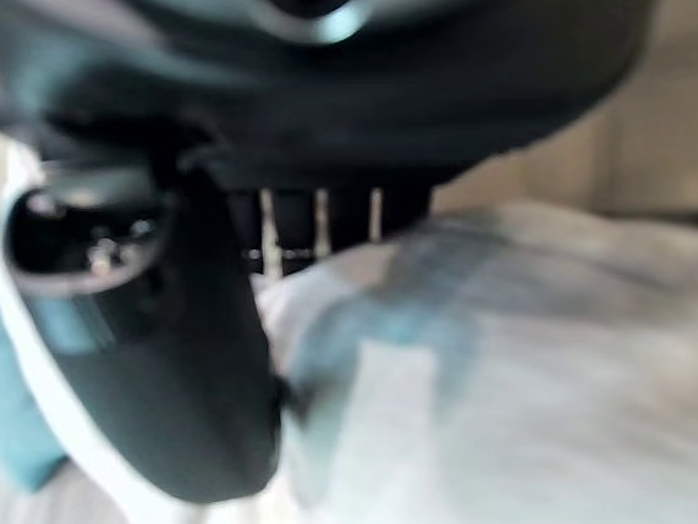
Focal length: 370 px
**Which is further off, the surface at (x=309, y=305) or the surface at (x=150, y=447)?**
The surface at (x=309, y=305) is the more distant one.

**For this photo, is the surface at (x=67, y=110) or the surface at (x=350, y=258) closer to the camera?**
The surface at (x=67, y=110), by the look of it.

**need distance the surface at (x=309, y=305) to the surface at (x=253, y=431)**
I get 4.5cm.

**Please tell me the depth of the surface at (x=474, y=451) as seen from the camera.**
I'd say 7.8cm.

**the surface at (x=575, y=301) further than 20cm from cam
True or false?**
False.

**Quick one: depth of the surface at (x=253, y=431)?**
That's 8.0cm.

